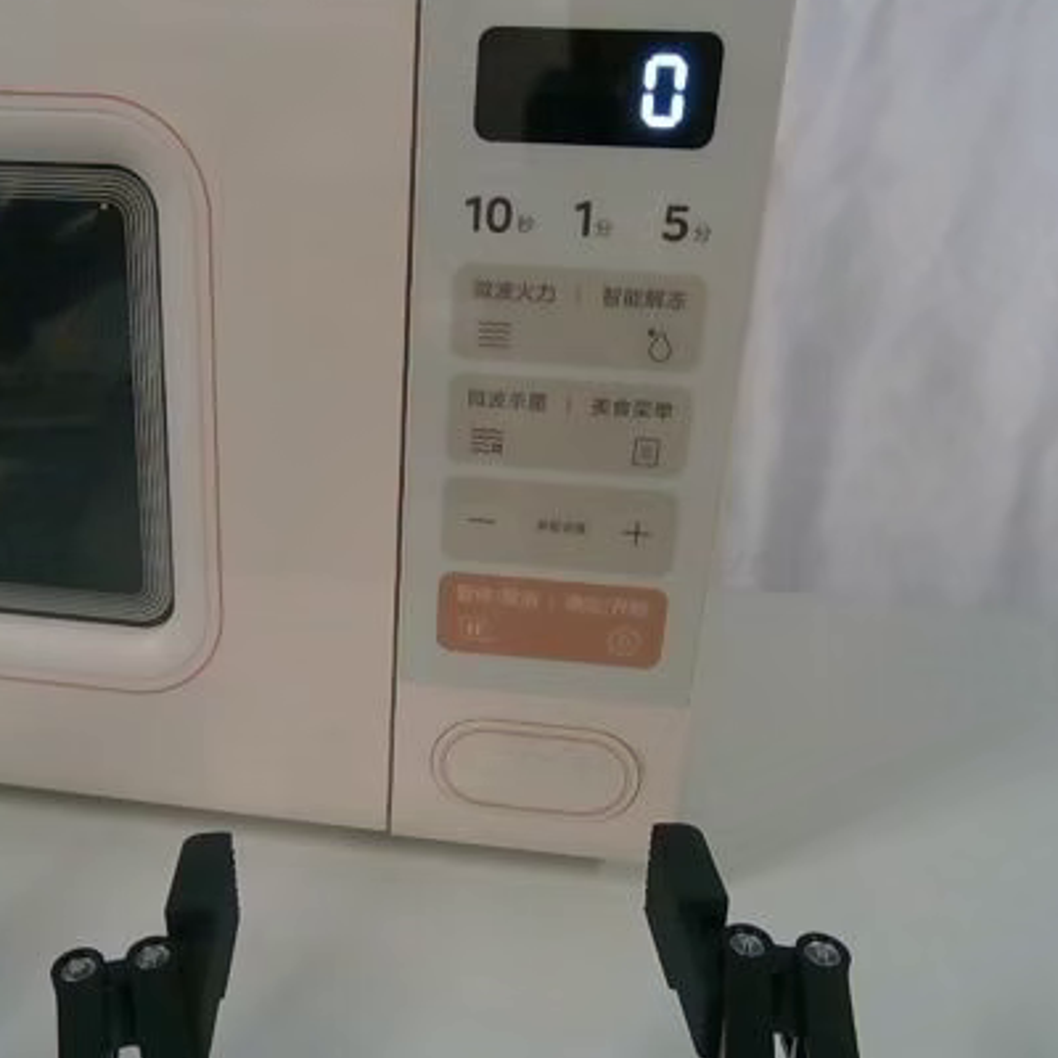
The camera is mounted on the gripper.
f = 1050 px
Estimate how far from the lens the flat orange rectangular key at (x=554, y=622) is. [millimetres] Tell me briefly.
Approximately 273 millimetres.
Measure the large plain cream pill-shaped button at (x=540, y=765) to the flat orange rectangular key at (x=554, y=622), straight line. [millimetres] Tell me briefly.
44 millimetres
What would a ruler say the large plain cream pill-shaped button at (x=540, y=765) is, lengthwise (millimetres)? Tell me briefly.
57 millimetres, roughly.
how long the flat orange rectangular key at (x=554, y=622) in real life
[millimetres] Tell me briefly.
My estimate is 58 millimetres.
